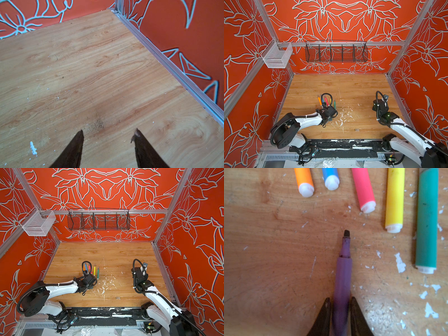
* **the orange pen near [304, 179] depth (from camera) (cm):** 8.9
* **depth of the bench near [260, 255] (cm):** 10.2
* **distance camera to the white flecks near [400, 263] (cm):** 10.0
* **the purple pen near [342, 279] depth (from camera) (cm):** 8.6
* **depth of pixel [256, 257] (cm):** 10.2
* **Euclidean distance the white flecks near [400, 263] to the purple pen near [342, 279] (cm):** 6.5
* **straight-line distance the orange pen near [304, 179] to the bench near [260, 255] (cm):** 8.5
